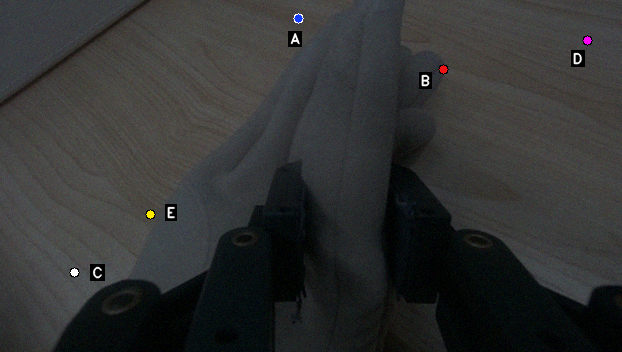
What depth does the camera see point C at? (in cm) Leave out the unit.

13.2

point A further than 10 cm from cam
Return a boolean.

true

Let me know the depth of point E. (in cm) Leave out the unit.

13.8

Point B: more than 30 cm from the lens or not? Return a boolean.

false

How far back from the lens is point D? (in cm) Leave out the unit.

14.9

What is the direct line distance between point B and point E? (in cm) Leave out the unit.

13.8

